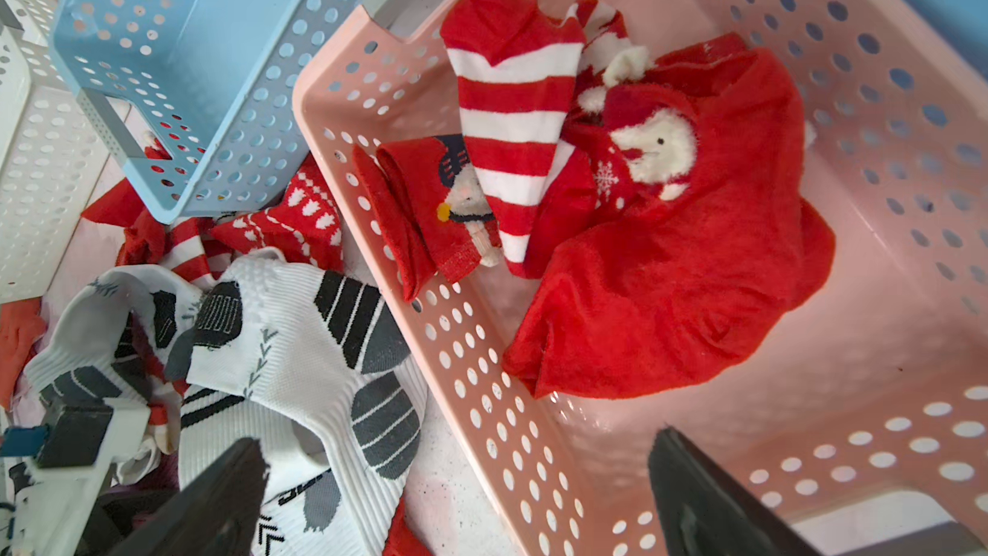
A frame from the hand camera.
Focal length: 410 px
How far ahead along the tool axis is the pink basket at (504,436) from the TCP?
8.1 centimeters
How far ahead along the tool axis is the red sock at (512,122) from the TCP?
13.4 centimeters
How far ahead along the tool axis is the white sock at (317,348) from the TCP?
13.1 centimeters
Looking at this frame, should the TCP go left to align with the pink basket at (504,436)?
no
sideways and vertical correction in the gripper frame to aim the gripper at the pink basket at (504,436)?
right: 2.6 centimeters and down: 9.7 centimeters
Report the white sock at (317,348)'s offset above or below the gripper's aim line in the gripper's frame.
down: 8.8 centimeters
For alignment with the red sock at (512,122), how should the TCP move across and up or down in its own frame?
right: 2.8 centimeters and up: 4.2 centimeters
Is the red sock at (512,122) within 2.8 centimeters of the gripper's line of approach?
no
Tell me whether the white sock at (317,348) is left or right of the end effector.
left
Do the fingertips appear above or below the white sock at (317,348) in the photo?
below
